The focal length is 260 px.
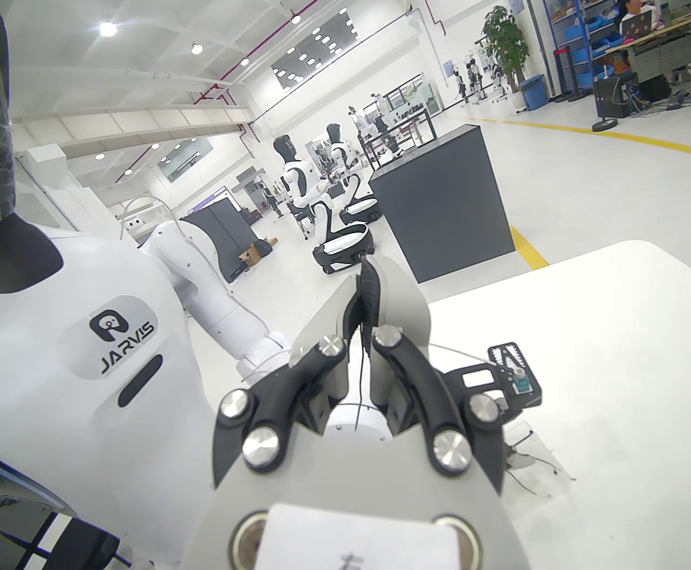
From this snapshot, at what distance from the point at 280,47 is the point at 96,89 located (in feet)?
12.214

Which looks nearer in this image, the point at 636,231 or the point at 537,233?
the point at 636,231

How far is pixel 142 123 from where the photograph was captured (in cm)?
415.9

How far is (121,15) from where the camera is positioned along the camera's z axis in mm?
2708

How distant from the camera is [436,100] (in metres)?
5.801

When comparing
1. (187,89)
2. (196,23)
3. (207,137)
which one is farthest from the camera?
(207,137)

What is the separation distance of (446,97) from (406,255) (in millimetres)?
5480

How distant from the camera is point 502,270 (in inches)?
71.56

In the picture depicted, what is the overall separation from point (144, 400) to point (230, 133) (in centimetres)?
691.8

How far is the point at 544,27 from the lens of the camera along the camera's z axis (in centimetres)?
387.2

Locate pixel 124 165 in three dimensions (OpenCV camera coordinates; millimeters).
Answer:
(-4925, -2213, 5050)

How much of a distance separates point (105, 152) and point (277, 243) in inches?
121.03

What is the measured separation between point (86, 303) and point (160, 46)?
17.947ft

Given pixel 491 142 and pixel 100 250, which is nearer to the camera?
pixel 100 250

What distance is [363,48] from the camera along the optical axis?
546.3 cm

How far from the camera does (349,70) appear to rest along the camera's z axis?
5.644 metres

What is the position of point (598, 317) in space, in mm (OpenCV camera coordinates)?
(482, 93, 506)

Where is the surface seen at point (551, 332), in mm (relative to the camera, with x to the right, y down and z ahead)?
(403, 128, 532)

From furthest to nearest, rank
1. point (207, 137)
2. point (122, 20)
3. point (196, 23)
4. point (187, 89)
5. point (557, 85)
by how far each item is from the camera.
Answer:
point (207, 137)
point (187, 89)
point (557, 85)
point (196, 23)
point (122, 20)

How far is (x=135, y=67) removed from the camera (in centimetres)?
356.4

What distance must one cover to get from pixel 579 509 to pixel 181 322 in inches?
23.46

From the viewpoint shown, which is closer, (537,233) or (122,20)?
(537,233)

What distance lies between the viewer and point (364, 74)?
566.1 cm
